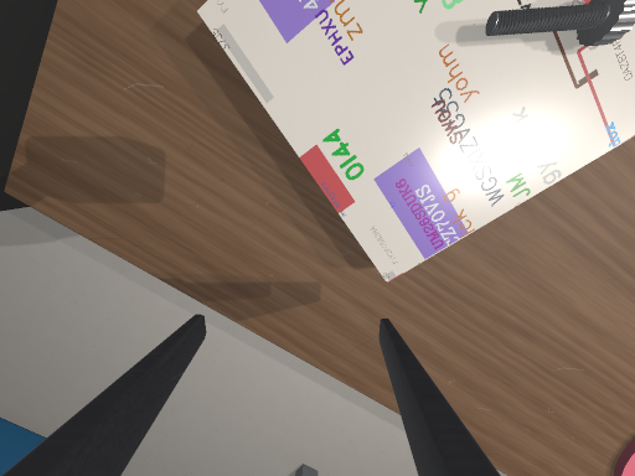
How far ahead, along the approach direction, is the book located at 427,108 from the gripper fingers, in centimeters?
1.5 cm
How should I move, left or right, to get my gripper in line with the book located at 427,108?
right
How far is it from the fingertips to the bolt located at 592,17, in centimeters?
13.5 cm
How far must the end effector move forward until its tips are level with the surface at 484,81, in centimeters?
1.5 cm
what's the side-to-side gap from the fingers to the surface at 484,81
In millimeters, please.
67 mm to the right
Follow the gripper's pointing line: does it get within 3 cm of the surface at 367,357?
no
